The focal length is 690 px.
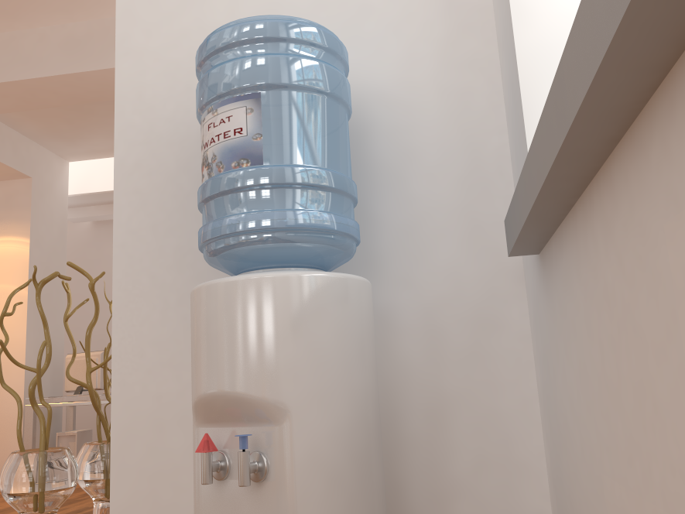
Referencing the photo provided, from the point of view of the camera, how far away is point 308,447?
4.35 ft

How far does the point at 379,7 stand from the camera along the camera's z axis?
195 centimetres

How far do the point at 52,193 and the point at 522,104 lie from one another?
22.7ft

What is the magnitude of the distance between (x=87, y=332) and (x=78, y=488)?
408cm

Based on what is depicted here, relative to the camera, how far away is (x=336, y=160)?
153cm

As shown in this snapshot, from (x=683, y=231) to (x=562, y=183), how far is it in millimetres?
342

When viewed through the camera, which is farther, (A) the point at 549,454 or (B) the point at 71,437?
(B) the point at 71,437

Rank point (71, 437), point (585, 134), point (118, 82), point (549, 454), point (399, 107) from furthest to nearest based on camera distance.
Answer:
point (71, 437), point (118, 82), point (399, 107), point (549, 454), point (585, 134)

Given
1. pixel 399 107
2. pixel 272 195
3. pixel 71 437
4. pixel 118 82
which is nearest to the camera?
pixel 272 195

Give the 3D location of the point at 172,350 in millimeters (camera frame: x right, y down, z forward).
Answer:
(-461, 252, 1862)

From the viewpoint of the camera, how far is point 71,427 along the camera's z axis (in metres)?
7.16

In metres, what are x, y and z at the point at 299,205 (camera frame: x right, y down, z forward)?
(-0.09, -0.11, 1.45)

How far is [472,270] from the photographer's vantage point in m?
1.78

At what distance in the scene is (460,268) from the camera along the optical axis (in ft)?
5.86

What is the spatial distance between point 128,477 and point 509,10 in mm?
1512

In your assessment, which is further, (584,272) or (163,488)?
(163,488)

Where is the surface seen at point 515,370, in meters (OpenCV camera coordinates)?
(0.43, 0.28, 1.72)

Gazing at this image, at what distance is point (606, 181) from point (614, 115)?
0.17 metres

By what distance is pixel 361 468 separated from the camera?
1378 mm

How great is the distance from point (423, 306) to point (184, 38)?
1.07 meters

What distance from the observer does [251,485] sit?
1.36m

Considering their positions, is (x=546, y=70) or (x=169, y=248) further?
(x=169, y=248)

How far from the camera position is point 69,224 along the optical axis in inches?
356
